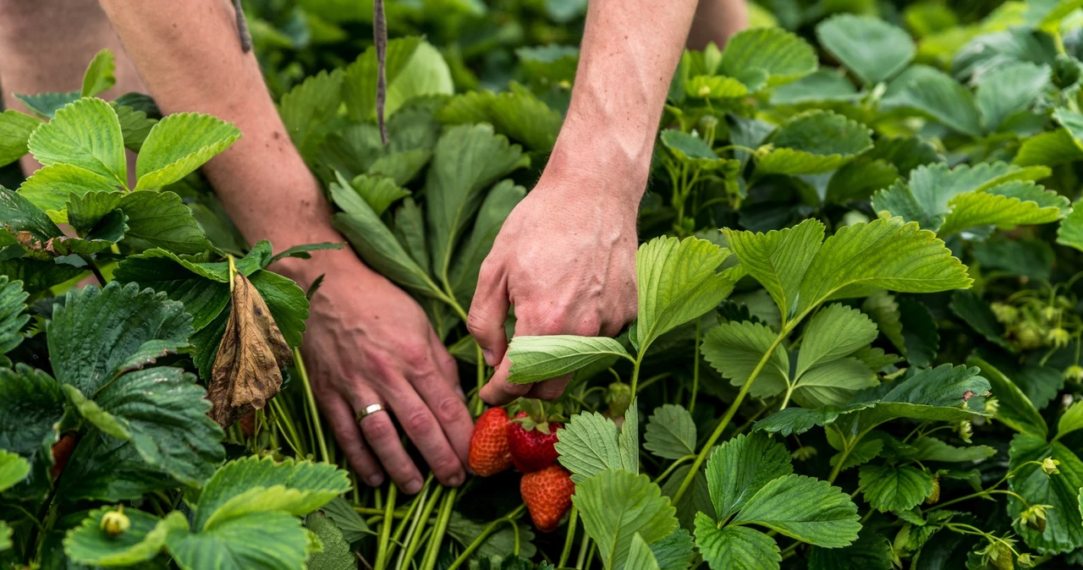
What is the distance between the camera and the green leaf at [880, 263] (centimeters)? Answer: 59.6 cm
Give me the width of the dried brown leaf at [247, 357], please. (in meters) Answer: 0.034 m
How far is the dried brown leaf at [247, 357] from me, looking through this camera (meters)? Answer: 0.599 m
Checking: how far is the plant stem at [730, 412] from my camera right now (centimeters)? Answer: 63.2 cm
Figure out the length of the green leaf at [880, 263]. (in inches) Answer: 2.9 in
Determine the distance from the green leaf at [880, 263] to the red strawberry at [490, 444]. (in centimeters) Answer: 22.0 cm
